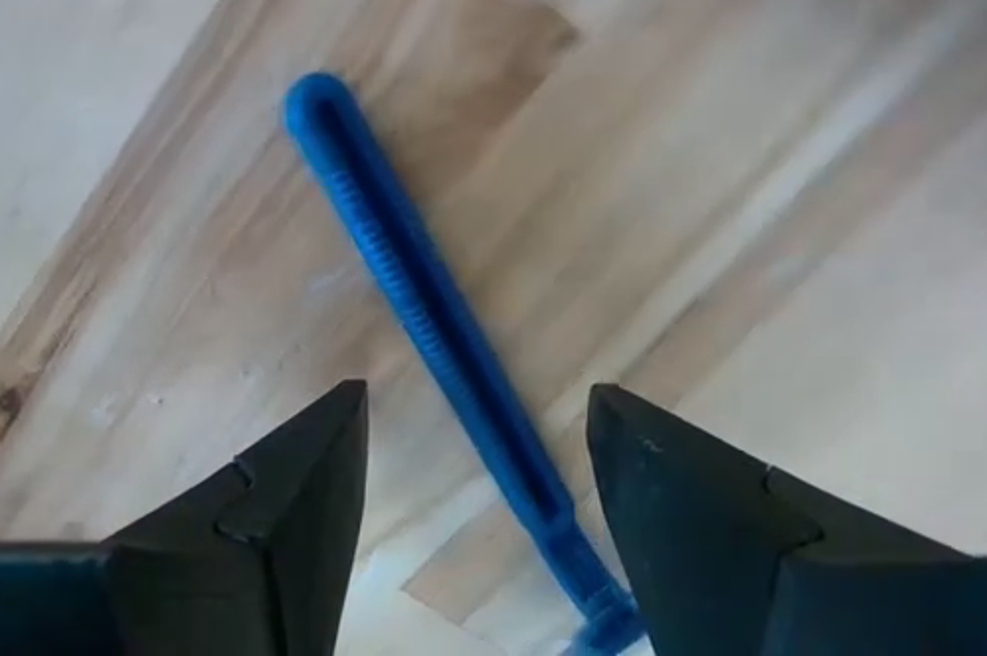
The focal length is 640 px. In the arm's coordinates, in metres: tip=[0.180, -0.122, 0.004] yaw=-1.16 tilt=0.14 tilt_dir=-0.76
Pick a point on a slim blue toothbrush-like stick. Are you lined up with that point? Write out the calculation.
Slim blue toothbrush-like stick: at (424, 340)
Spot straight below the gripper: (465, 393)
Gap right in the image ≈ -0.007 m
Gap up in the image ≈ 0.011 m
Image right, in the arm's axes = (cos(yaw), sin(yaw)) = (cos(-1.16), sin(-1.16)) = (0.399, -0.917)
Image up, in the arm's axes = (-sin(yaw), cos(yaw)) = (0.917, 0.399)
Move = gap right * image right + gap up * image up = -0.007 * (0.399, -0.917) + 0.011 * (0.917, 0.399) = (0.007, 0.011) m
New position = tip + move = (0.180, -0.122) + (0.007, 0.011) = (0.187, -0.111) m
Distance to move = sqrt(0.007^2 + 0.011^2) = 0.013 m
Lined up (within 0.02 m)? 0.013 < 0.02, so yes
